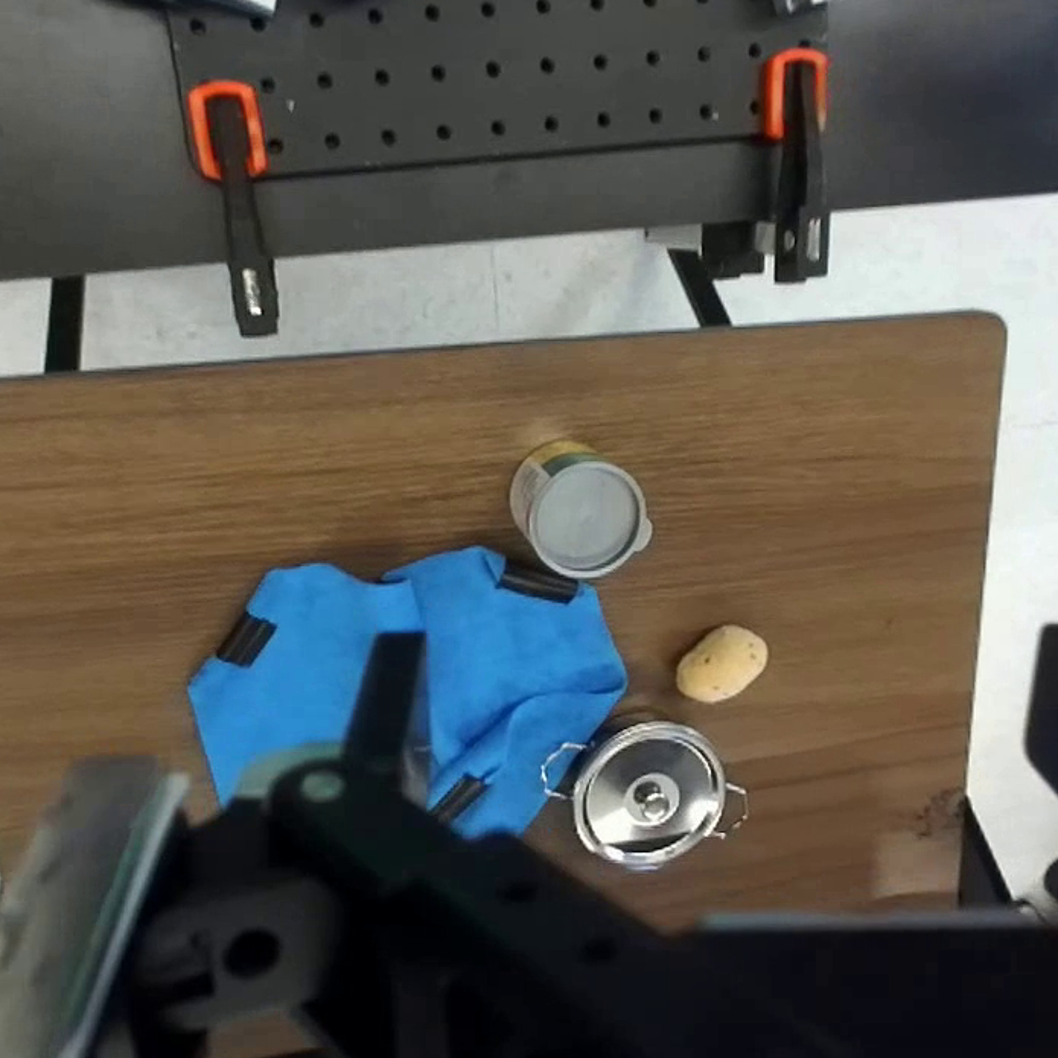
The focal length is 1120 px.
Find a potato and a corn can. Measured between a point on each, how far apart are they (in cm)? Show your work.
Potato: pixel (722, 662), depth: about 71.5 cm
Corn can: pixel (583, 513), depth: about 62.8 cm
Offset across the image: about 13.0 cm
Depth offset = 71.5 - 62.8 = 8.7 cm
Straight-line distance = sqrt(offset across the image^2 + depth offset^2) = sqrt(13.0^2 + 8.7^2) = 15.6 cm
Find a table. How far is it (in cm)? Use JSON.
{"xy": [213, 455], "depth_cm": 62.6}
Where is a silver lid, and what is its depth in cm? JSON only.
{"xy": [652, 792], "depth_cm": 71.7}
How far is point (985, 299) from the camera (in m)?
1.551
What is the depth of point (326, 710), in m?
0.661
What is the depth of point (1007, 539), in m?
1.679
